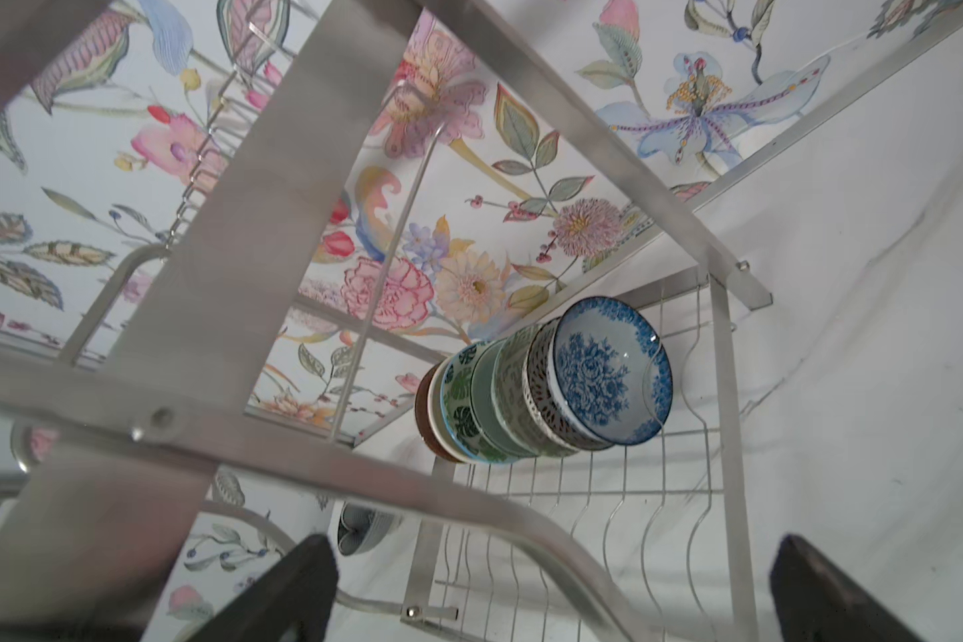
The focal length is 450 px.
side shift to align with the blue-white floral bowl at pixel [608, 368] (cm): 5.8 right
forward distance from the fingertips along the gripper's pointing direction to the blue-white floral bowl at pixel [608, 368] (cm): 28.0
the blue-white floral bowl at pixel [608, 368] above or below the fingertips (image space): above
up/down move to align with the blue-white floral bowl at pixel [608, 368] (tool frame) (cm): 14.6 down
